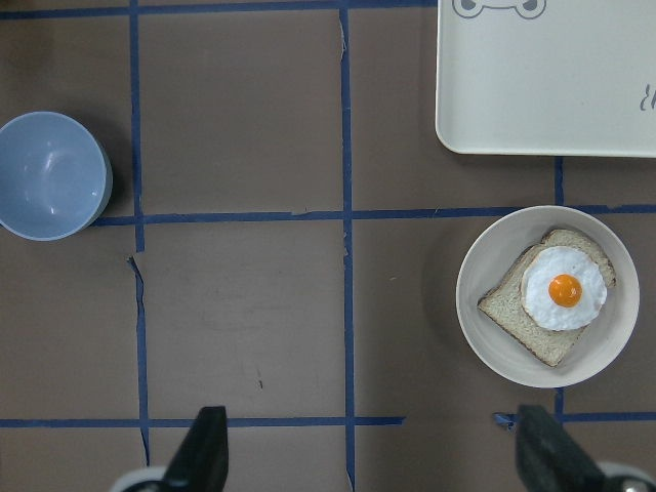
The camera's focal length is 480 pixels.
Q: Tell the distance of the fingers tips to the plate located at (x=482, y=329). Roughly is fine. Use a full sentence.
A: Measured at the fingertips, my distance to the plate located at (x=482, y=329) is 0.40 m.
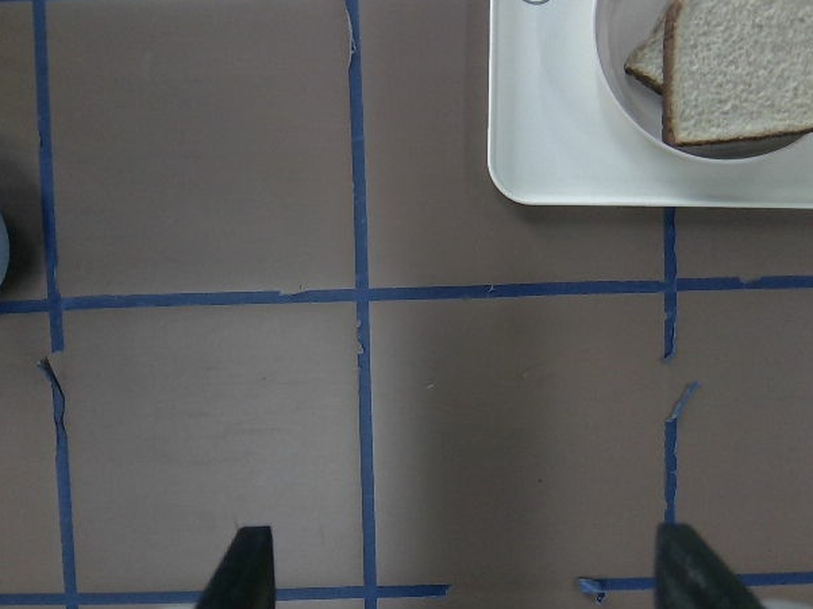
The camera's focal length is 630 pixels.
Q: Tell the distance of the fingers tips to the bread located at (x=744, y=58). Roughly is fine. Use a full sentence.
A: Measured at the fingertips, my distance to the bread located at (x=744, y=58) is 0.44 m.
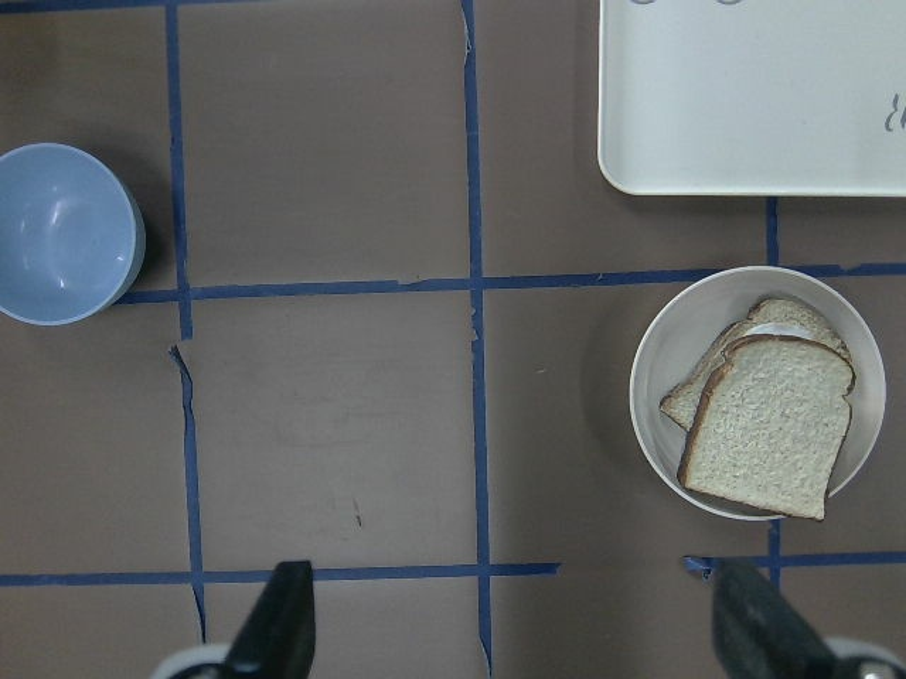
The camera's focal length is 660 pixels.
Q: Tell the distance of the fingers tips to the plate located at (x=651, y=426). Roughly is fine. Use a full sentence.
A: Measured at the fingertips, my distance to the plate located at (x=651, y=426) is 0.39 m.
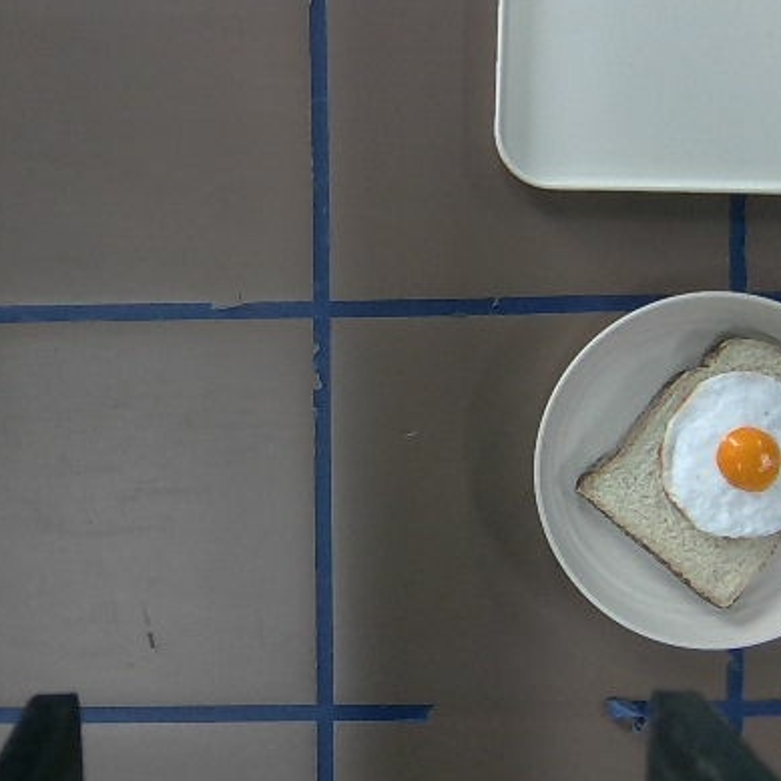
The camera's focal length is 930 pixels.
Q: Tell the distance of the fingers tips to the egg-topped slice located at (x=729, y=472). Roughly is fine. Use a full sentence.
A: Measured at the fingertips, my distance to the egg-topped slice located at (x=729, y=472) is 0.42 m.
